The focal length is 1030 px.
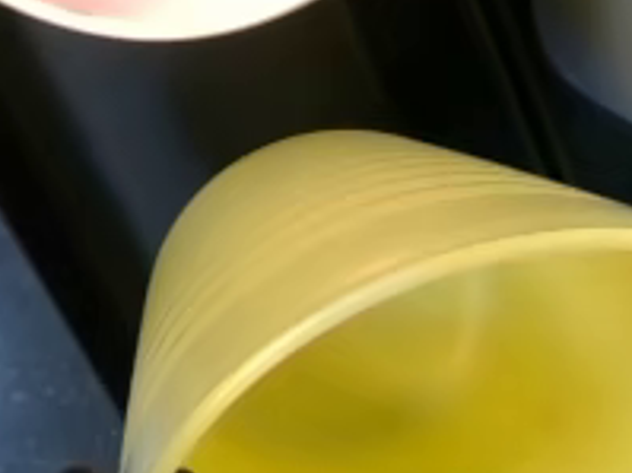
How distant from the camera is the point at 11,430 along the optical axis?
0.220 m

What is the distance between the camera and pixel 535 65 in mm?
220

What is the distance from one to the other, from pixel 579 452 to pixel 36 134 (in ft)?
0.365

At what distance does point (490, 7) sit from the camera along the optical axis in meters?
0.214

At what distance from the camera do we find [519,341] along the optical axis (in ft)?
0.535

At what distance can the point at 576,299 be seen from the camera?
152mm

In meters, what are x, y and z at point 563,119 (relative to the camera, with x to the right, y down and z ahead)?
(0.048, -0.024, 0.226)

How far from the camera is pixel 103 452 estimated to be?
22.9 cm

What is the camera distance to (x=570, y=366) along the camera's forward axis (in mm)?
157

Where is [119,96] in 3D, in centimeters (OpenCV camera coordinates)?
(-3.8, -2.7, 19.7)

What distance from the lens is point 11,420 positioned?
219 mm

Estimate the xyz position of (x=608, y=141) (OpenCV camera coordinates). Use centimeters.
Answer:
(5.8, -2.0, 23.0)

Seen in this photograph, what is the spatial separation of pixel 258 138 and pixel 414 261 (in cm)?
12.0

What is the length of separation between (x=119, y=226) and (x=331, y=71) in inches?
2.07

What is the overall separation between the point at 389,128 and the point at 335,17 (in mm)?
26

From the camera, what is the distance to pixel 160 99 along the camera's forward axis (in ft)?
0.657
